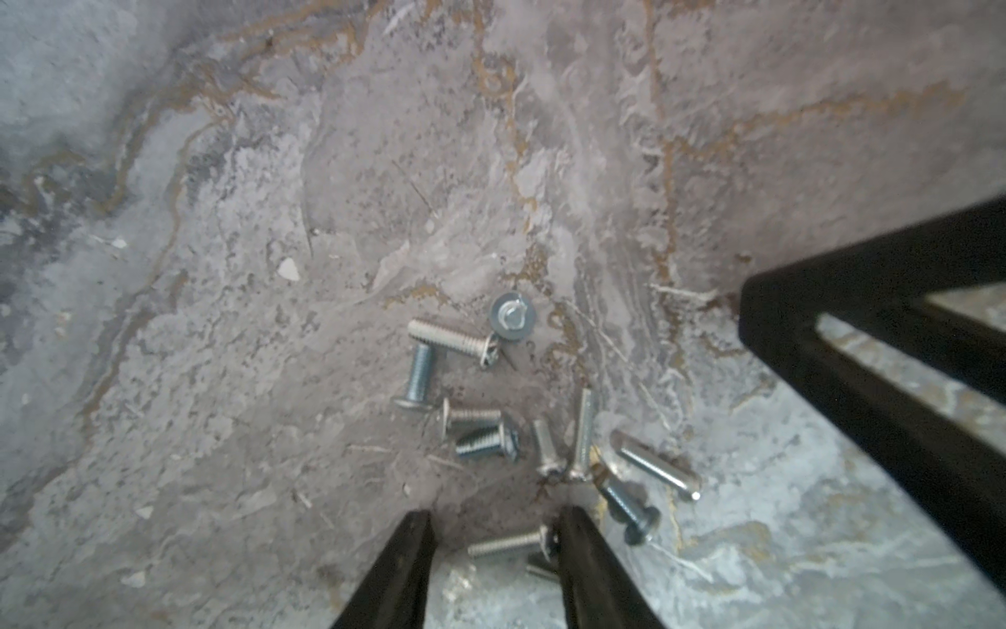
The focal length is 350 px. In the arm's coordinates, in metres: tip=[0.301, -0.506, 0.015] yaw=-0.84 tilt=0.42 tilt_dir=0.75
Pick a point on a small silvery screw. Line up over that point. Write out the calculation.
Small silvery screw: pixel (578, 473)
Spot straight below the gripper: (494, 521)
Gap right in the picture ≈ 0.021 m
Gap up in the picture ≈ 0.013 m
Picture right, in the arm's axes = (cos(yaw), sin(yaw)) = (cos(-0.84), sin(-0.84)) = (0.667, -0.745)
Picture up, in the arm's axes = (-sin(yaw), cos(yaw)) = (0.745, 0.667)
Move = gap right · picture right + gap up · picture up = 0.021 · (0.667, -0.745) + 0.013 · (0.745, 0.667) = (0.024, -0.007) m
New position = tip + move = (0.301, -0.506) + (0.024, -0.007) = (0.325, -0.513) m
Distance to move = √(0.024² + (-0.007)²) = 0.025 m
Lined up before the move (within 0.02 m)? 0.025 ≥ 0.02, so no
